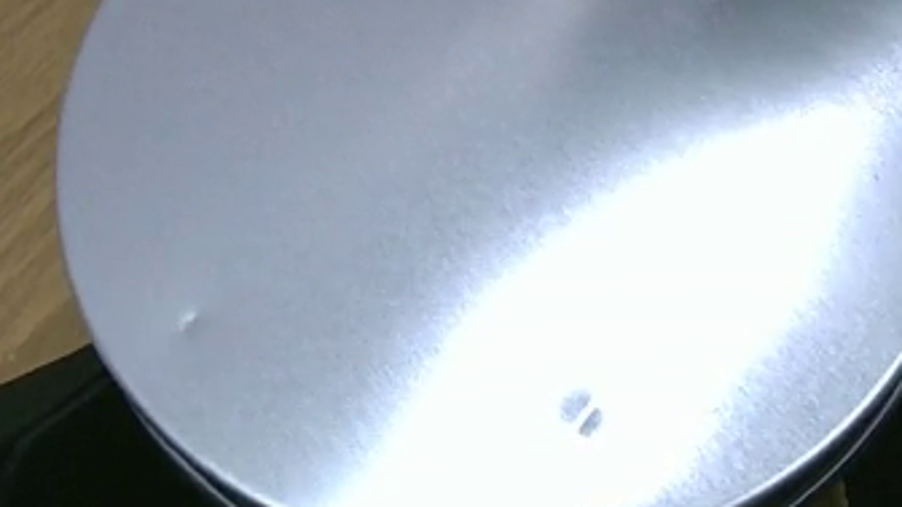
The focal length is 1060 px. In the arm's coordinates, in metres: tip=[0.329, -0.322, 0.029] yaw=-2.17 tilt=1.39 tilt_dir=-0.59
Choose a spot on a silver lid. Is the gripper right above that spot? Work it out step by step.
Silver lid: at (514, 164)
Where the gripper would land: (533, 295)
Error right in the image ≈ 0.003 m
Error up in the image ≈ -0.011 m, ignoring height (the point only appears above the landing spot because of the viewpoint)
Image right, in the arm's axes = (cos(yaw), sin(yaw)) = (cos(-2.17), sin(-2.17)) = (-0.564, -0.826)
Image up, in the arm's axes = (-sin(yaw), cos(yaw)) = (0.826, -0.564)
Move = error right × image right + error up × image up = 0.003 × (-0.564, -0.826) + (-0.011) × (0.826, -0.564) = (-0.011, 0.004) m
New position = tip + move = (0.329, -0.322) + (-0.011, 0.004) = (0.318, -0.318) m
Length of the move = √((-0.011)² + 0.004²) = 0.012 m
Lined up (within 0.02 m)? 0.012 < 0.02, so yes
